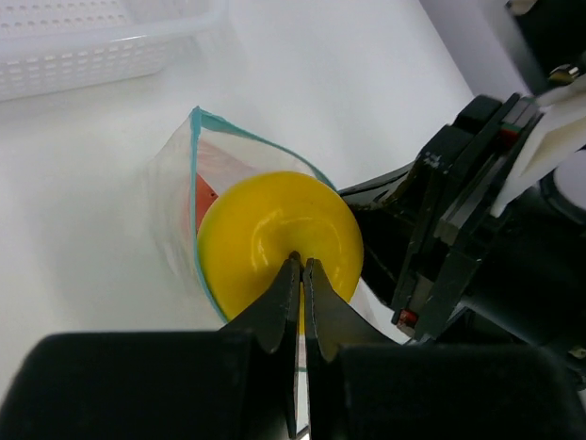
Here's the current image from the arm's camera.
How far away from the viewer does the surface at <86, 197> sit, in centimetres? 30.0 centimetres
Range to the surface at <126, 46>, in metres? 0.272 metres
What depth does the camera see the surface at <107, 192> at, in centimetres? 30.8 centimetres
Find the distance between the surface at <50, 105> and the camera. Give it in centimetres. 31.0 centimetres
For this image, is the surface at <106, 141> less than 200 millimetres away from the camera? no
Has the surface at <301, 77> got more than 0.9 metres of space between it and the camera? no
